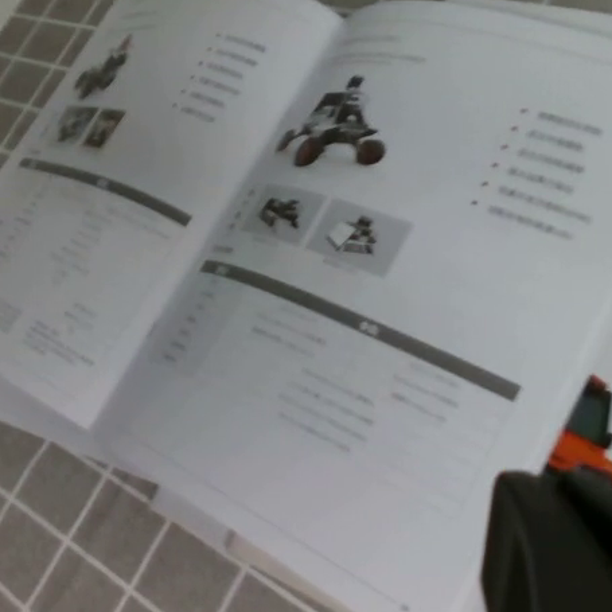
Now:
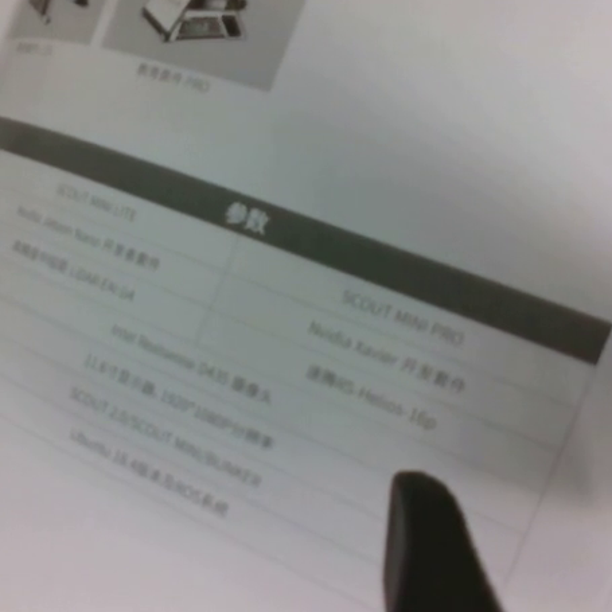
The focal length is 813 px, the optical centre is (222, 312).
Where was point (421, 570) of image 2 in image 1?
on the gripper
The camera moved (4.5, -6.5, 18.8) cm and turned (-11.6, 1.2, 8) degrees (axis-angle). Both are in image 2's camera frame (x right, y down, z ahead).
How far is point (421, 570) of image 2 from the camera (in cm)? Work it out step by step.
Same point in image 1: it moves with the camera, so can't triangulate
Depth ≈ 8.9 cm
